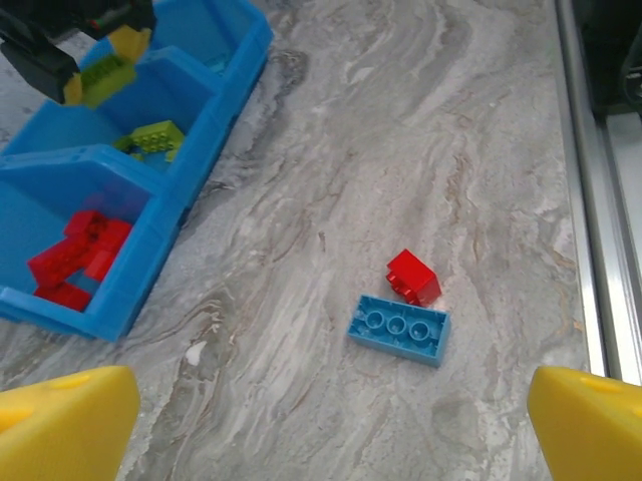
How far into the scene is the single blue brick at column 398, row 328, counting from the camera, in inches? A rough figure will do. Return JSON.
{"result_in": 11}
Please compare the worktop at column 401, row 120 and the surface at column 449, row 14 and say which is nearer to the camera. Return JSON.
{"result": "worktop at column 401, row 120"}
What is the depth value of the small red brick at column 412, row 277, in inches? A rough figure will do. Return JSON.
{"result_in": 11}
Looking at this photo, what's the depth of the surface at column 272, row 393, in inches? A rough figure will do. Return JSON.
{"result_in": 12}
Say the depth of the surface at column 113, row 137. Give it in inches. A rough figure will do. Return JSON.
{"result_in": 23}
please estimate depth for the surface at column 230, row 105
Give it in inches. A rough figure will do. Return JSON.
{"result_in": 19}
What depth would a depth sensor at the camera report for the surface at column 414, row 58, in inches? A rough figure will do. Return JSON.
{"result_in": 18}
